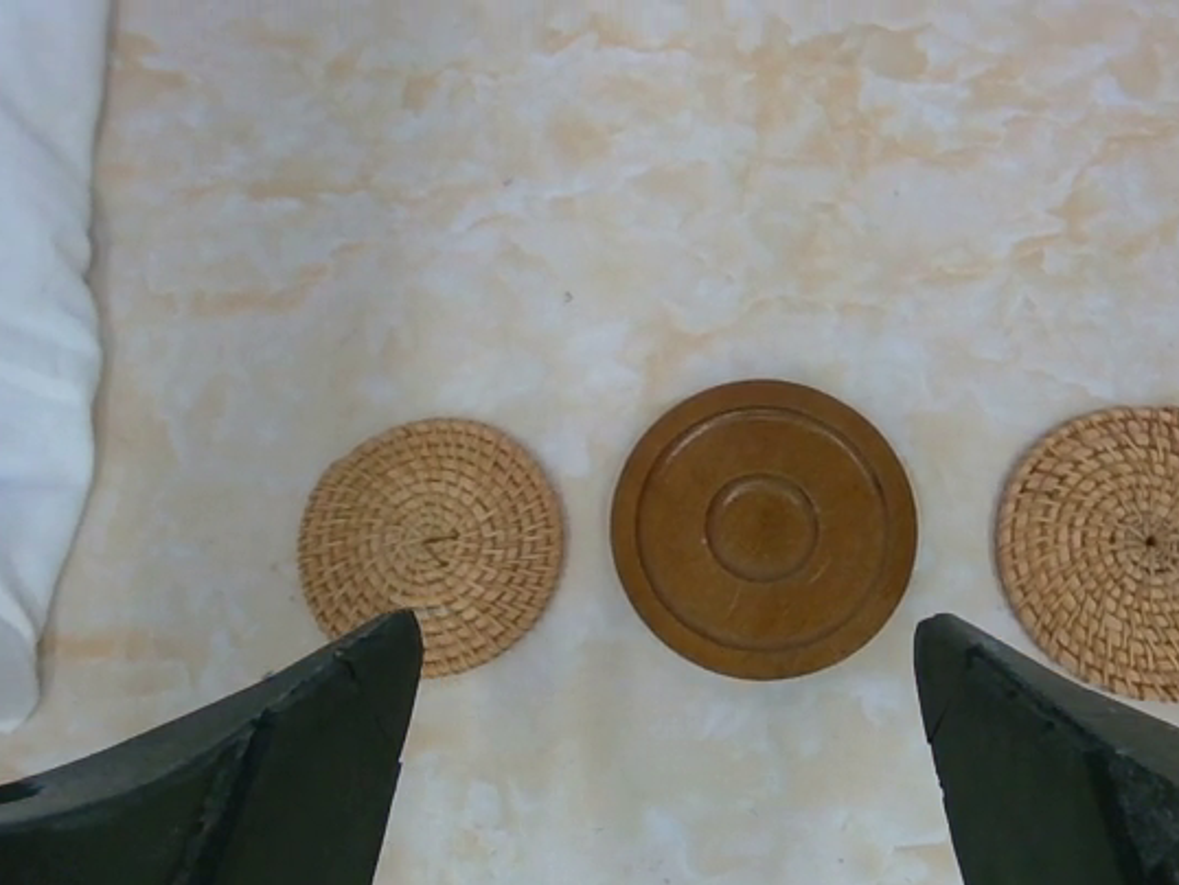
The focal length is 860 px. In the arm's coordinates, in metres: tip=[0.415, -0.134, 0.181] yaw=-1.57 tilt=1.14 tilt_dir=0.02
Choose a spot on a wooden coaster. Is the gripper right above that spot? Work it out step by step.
Wooden coaster: at (765, 524)
Spot straight below the gripper: (694, 702)
Gap right in the picture ≈ 0.026 m
Gap up in the picture ≈ 0.062 m
Picture right, in the arm's axes = (cos(yaw), sin(yaw)) = (cos(-1.57), sin(-1.57)) = (0.001, -1.000)
Picture up, in the arm's axes = (-sin(yaw), cos(yaw)) = (1.000, 0.001)
Move = gap right · picture right + gap up · picture up = 0.026 · (0.001, -1.000) + 0.062 · (1.000, 0.001) = (0.062, -0.026) m
New position = tip + move = (0.415, -0.134) + (0.062, -0.026) = (0.477, -0.160) m
Length of the move = √(0.062² + (-0.026)²) = 0.067 m
Lined up (within 0.02 m)? 0.067 ≥ 0.02, so no
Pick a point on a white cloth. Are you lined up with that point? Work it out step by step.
White cloth: at (25, 55)
Spot straight below the gripper: (694, 702)
Gap right in the picture ≈ -0.270 m
Gap up in the picture ≈ 0.255 m
Picture right, in the arm's axes = (cos(yaw), sin(yaw)) = (cos(-1.57), sin(-1.57)) = (0.001, -1.000)
Picture up, in the arm's axes = (-sin(yaw), cos(yaw)) = (1.000, 0.001)
Move = gap right · picture right + gap up · picture up = -0.270 · (0.001, -1.000) + 0.255 · (1.000, 0.001) = (0.255, 0.270) m
New position = tip + move = (0.415, -0.134) + (0.255, 0.270) = (0.670, 0.136) m
Length of the move = √(0.255² + 0.270²) = 0.371 m
Lined up (within 0.02 m)? 0.371 ≥ 0.02, so no
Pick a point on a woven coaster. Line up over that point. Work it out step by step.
Woven coaster: at (1149, 546)
Spot straight below the gripper: (694, 702)
Gap right in the picture ≈ 0.163 m
Gap up in the picture ≈ 0.053 m
Picture right, in the arm's axes = (cos(yaw), sin(yaw)) = (cos(-1.57), sin(-1.57)) = (0.001, -1.000)
Picture up, in the arm's axes = (-sin(yaw), cos(yaw)) = (1.000, 0.001)
Move = gap right · picture right + gap up · picture up = 0.163 · (0.001, -1.000) + 0.053 · (1.000, 0.001) = (0.053, -0.163) m
New position = tip + move = (0.415, -0.134) + (0.053, -0.163) = (0.468, -0.297) m
Length of the move = √(0.053² + (-0.163)²) = 0.171 m
Lined up before moving (within 0.02 m)? 0.171 ≥ 0.02, so no
